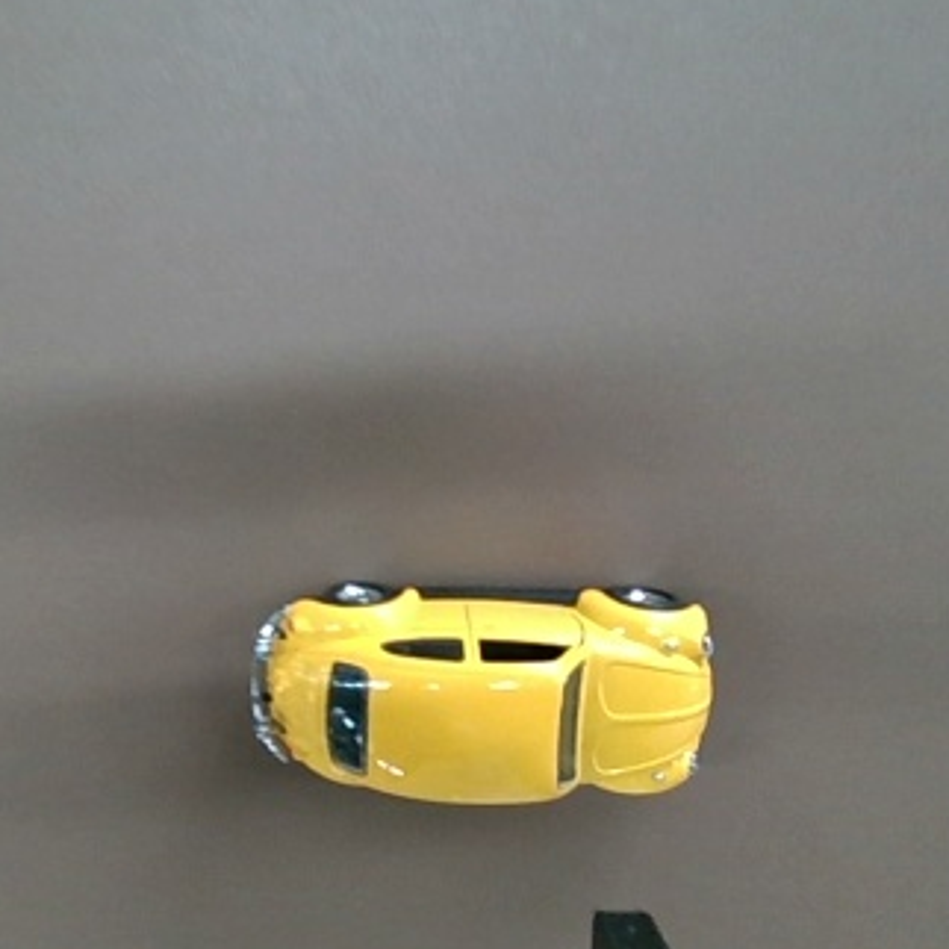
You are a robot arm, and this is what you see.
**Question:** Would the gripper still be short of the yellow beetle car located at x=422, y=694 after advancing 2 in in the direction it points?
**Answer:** Yes

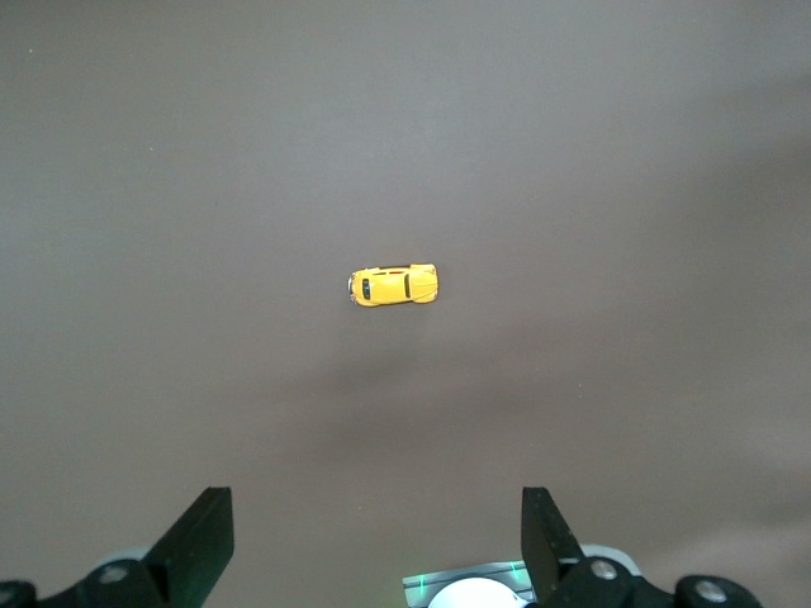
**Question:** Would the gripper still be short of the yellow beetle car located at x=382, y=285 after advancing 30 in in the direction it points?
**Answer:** No

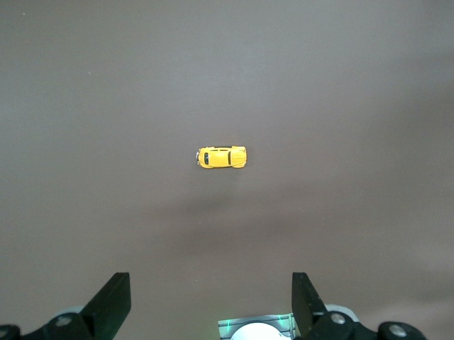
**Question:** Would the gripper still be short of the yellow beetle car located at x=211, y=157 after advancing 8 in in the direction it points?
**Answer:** Yes

